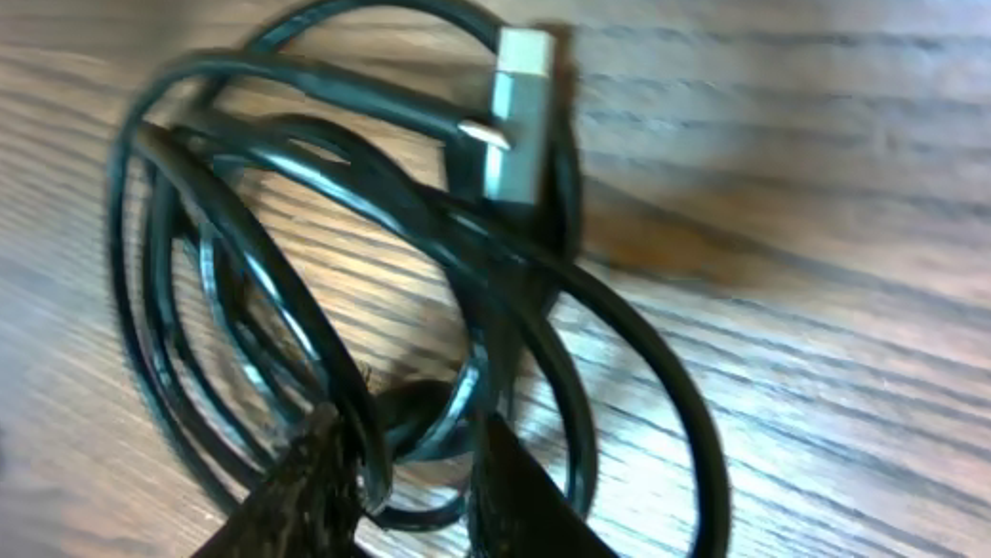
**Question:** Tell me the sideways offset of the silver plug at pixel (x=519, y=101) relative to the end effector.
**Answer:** 1.6 centimetres to the right

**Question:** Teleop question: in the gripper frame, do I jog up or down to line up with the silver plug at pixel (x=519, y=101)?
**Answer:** Up

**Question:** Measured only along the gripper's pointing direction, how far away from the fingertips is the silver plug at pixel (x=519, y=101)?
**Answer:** About 3.1 centimetres

